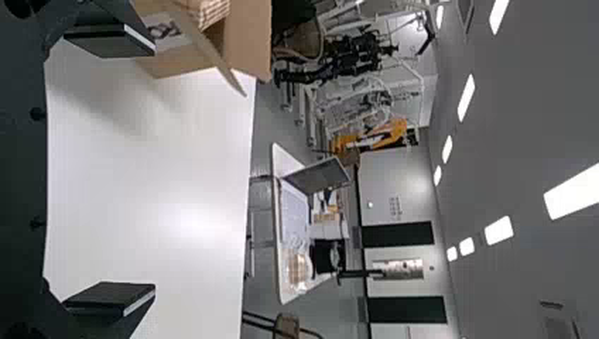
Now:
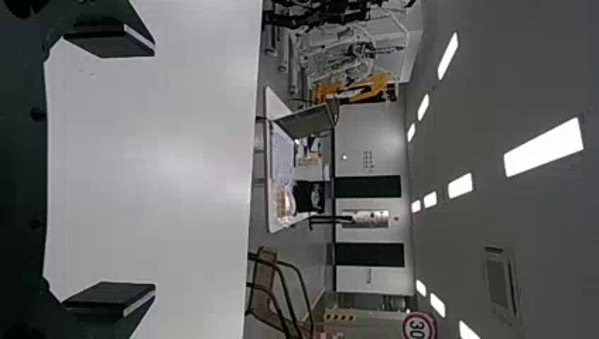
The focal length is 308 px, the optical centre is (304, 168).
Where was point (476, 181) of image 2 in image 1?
[517, 225]
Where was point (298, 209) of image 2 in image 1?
[317, 271]
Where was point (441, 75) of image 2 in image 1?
[461, 117]
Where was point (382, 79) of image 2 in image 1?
[400, 125]
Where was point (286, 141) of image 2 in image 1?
[298, 199]
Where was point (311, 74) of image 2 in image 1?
[329, 125]
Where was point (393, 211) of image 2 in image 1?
[427, 259]
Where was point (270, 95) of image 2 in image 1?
[278, 151]
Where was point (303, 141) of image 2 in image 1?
[319, 195]
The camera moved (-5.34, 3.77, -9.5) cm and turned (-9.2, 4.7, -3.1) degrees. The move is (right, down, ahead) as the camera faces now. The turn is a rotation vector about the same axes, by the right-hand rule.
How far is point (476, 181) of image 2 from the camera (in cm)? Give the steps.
In image 1: (517, 225)
Lens distortion: small
With the camera's turn undone = (517, 225) rotated by (9.2, -4.7, 3.1) degrees = (476, 183)
Disparity in y = 183 − 181 = 2 px, too small to triangulate
Estimated depth ≈ 446.8 cm
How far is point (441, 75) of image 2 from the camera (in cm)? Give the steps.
In image 1: (461, 117)
Lens distortion: small
With the camera's turn undone = (461, 117) rotated by (9.2, -4.7, 3.1) degrees = (439, 75)
Disparity in x = 439 − 441 = -2 px, too small to triangulate
Estimated depth ≈ 610.2 cm
